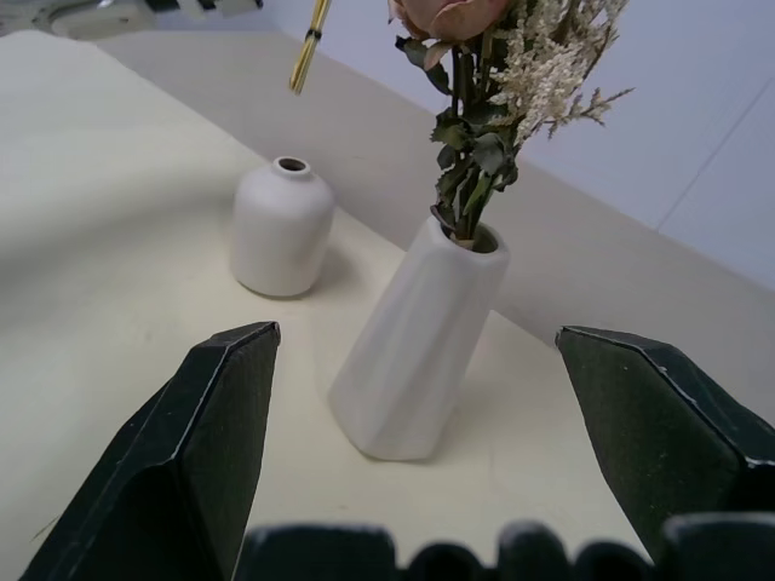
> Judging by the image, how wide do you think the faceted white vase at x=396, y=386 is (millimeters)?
Around 59 millimeters, I'd say.
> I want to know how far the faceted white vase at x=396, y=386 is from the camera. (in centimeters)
Approximately 26.8 centimeters.
